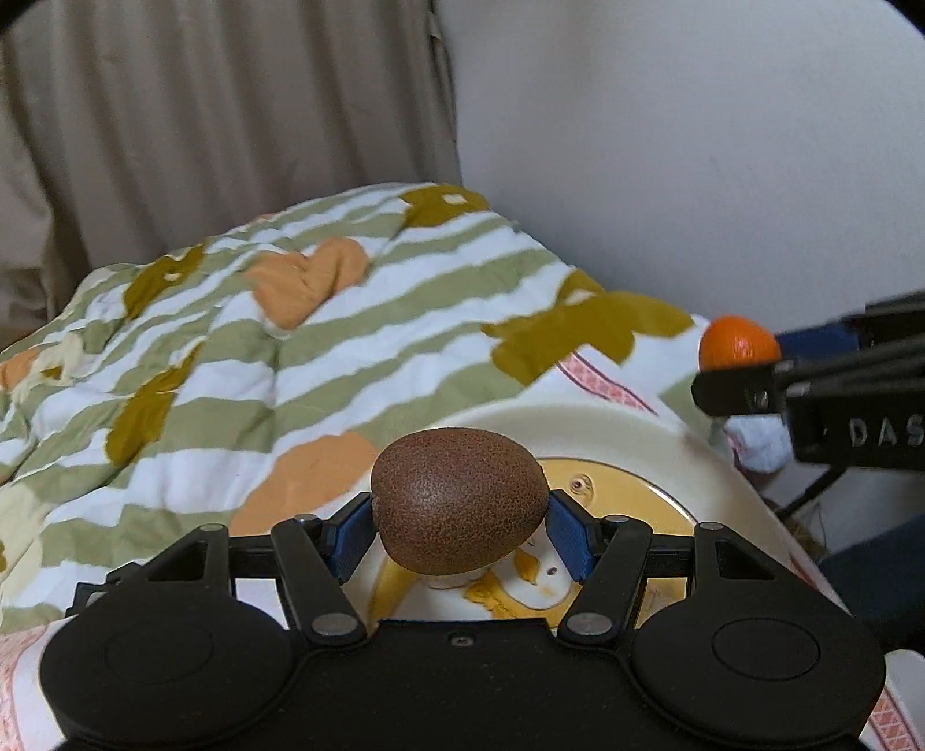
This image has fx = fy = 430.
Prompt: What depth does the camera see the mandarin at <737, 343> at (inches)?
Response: 5.4 in

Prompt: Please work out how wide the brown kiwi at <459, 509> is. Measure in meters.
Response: 0.059 m

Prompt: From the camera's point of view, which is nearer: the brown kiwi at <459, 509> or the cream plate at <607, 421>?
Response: the brown kiwi

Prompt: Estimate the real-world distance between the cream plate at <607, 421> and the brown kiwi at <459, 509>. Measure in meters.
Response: 0.108 m

